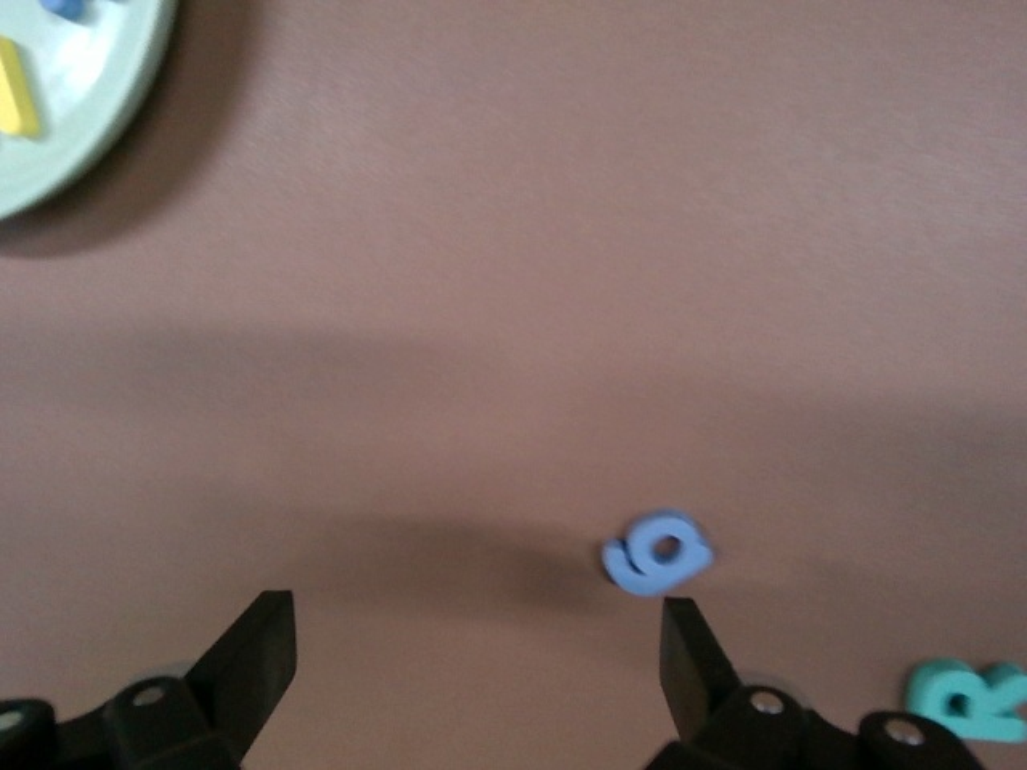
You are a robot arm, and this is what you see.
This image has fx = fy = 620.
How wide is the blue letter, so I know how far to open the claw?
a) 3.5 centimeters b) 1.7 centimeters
a
